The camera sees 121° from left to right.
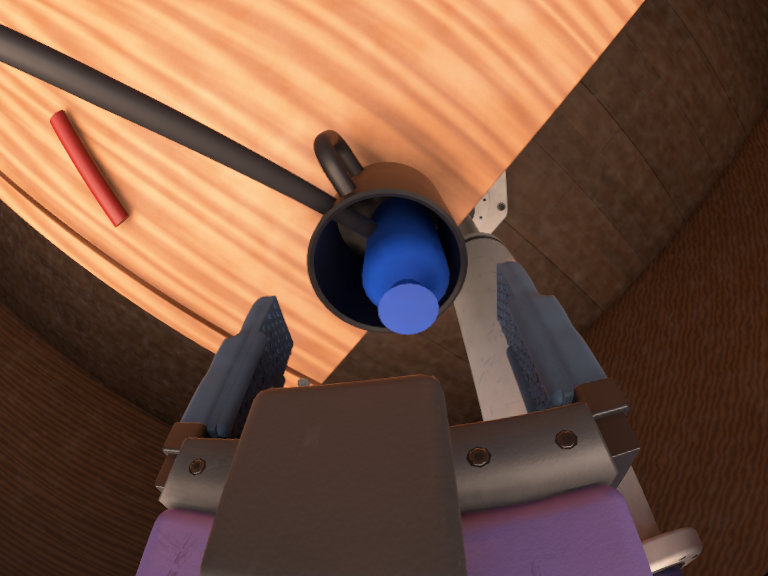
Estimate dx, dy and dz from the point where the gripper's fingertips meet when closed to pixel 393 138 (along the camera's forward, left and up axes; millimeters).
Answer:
(91, -5, 116)

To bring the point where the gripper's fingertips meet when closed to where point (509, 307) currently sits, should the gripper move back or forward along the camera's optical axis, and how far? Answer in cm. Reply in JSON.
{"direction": "back", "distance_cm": 3.6}

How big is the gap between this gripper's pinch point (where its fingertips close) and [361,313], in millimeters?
73

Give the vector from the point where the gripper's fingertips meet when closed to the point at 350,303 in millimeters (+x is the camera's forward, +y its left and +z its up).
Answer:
(73, 23, -2)

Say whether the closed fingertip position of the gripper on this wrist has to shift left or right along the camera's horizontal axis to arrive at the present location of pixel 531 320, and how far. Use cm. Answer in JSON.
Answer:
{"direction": "right", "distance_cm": 4.5}

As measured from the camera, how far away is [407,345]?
1286mm

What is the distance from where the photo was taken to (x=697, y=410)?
0.697m

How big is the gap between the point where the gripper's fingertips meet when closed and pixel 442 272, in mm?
53

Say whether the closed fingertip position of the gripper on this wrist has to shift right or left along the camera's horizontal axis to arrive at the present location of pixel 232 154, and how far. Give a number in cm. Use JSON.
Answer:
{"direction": "left", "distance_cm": 6.6}

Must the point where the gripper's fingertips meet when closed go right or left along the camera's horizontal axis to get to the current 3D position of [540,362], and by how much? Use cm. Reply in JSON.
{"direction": "right", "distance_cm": 4.2}

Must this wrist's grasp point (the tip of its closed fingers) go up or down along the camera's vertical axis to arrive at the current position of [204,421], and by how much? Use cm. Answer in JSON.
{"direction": "down", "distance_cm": 3.1}

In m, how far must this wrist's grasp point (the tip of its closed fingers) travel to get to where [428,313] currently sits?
0.030

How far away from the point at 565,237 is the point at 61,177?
1217 millimetres

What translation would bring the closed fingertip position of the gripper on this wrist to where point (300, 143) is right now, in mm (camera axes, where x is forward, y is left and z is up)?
(93, 64, 115)

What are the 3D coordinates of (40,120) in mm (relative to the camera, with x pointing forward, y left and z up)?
(220, 342, 167)

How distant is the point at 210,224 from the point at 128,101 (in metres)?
0.195

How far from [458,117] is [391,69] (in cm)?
5.9

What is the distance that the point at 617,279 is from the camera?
1.137m

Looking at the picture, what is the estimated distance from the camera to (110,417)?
139.3cm

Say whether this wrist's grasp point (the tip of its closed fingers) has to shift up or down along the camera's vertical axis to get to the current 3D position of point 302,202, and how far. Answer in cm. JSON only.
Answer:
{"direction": "up", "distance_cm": 5.2}
